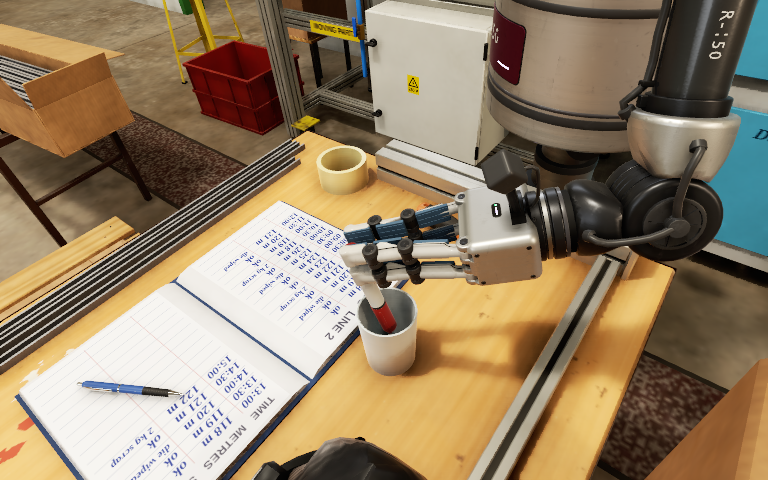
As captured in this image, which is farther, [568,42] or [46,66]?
[46,66]

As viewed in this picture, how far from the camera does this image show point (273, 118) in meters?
2.581

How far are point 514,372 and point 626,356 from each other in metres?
0.140

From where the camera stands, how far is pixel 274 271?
66.8 centimetres

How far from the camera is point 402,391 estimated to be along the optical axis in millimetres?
528

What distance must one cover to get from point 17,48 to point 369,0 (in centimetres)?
167.0

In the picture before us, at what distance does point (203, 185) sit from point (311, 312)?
72.64 inches

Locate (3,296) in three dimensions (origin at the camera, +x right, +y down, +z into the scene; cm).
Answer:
(-134.0, 19.9, 156.3)

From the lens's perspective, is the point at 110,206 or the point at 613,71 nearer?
the point at 613,71

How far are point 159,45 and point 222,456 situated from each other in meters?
4.176

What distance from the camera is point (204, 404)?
0.520 metres

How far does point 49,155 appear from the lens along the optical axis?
8.355ft

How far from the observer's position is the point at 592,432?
0.479 meters

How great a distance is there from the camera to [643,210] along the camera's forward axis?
0.340 meters

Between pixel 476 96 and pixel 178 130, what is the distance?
6.444 feet

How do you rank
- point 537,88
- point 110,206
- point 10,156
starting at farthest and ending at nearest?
point 10,156, point 110,206, point 537,88

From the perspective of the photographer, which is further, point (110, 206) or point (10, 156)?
point (10, 156)

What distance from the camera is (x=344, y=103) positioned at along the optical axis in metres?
2.384

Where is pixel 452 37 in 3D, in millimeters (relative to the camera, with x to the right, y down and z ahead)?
(213, -629, 1379)

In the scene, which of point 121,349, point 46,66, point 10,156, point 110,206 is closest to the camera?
point 121,349

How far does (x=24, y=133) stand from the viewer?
59.46 inches

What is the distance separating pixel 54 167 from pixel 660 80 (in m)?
2.942

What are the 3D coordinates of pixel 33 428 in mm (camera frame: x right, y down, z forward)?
(-414, 223, 525)
